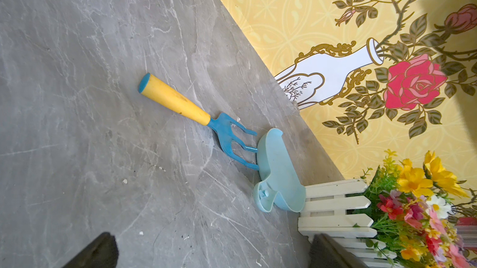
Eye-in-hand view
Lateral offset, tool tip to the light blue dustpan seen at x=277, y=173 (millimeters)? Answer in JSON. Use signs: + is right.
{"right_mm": 129}
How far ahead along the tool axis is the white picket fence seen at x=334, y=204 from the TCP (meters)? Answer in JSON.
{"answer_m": 0.205}
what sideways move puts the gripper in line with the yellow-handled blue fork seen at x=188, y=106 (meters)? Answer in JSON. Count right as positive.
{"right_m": -0.030}
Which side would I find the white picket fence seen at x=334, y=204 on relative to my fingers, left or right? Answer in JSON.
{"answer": "right"}
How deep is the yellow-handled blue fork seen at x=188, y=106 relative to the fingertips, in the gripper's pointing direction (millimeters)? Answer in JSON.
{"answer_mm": 190}
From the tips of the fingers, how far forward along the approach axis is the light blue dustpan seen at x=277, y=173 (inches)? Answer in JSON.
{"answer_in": 10.0}
